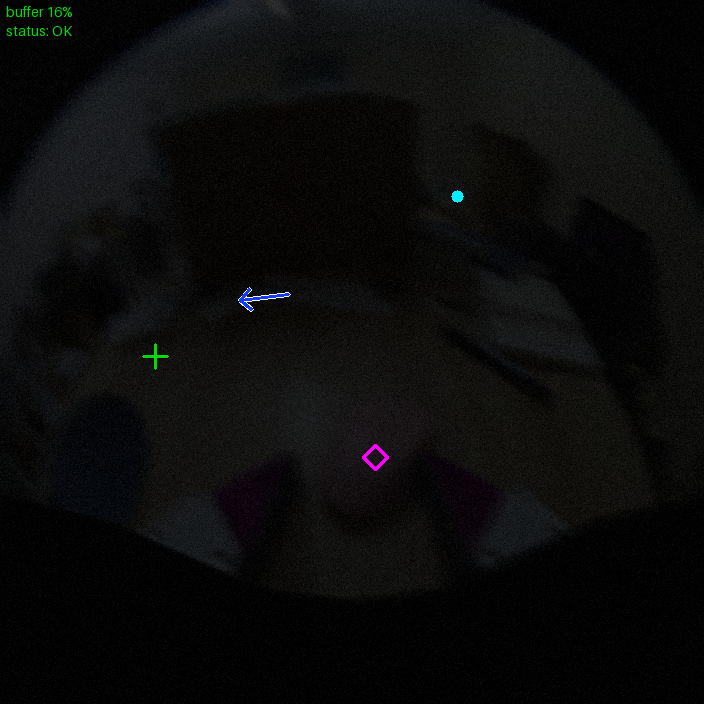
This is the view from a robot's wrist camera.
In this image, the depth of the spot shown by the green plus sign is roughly 0.307 metres.
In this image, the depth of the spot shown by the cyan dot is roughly 2.823 metres.
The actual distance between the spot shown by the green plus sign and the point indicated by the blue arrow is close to 0.149 metres.
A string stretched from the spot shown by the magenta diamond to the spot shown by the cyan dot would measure 3.556 metres.
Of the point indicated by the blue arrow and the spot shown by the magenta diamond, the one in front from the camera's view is the spot shown by the magenta diamond.
